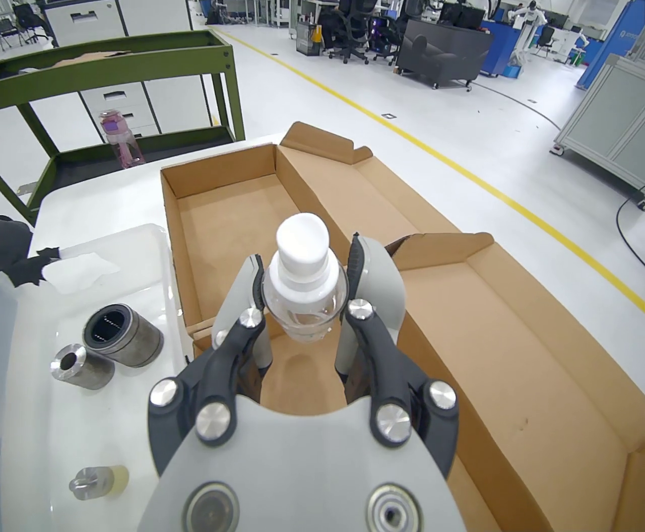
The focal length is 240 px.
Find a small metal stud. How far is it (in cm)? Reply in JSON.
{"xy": [92, 481], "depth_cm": 18.0}
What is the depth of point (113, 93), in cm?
142.6
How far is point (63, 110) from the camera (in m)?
2.201
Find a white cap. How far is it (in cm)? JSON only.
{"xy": [302, 281], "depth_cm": 8.7}
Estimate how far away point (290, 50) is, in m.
3.763
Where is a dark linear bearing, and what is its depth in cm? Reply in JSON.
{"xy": [123, 335], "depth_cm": 23.4}
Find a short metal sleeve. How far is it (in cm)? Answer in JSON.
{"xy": [83, 366], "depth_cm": 23.4}
